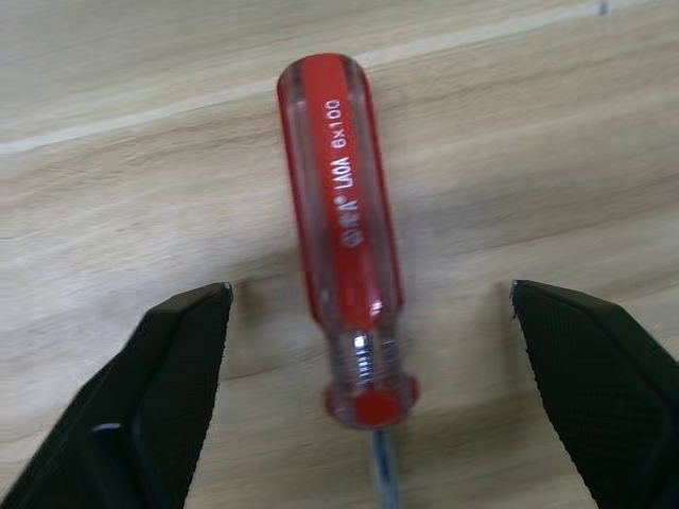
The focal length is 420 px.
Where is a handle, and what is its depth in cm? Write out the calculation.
Location: (343, 244)
Opposite edges: (317, 55), (376, 427)
Span in the image = √((376 - 317)² + (427 - 55)²) = 377 px
True span ≈ 8.9 cm
Distance from the camera = focal length · true span / span in the image = 420 · 8.9 / 377 = 9.9 cm
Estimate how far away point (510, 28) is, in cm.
11.8
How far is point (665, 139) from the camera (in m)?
0.115
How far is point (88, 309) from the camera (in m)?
0.114
